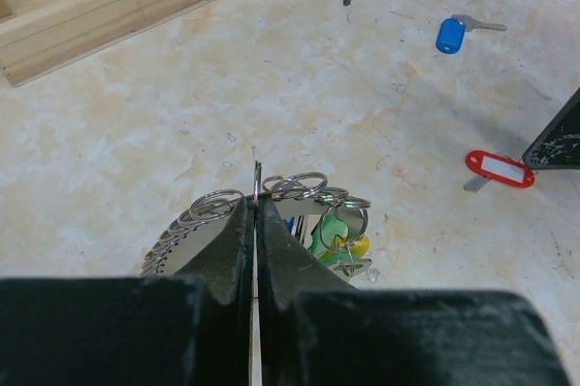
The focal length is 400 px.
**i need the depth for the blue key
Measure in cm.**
38.4 centimetres

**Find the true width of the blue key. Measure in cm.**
2.4 centimetres

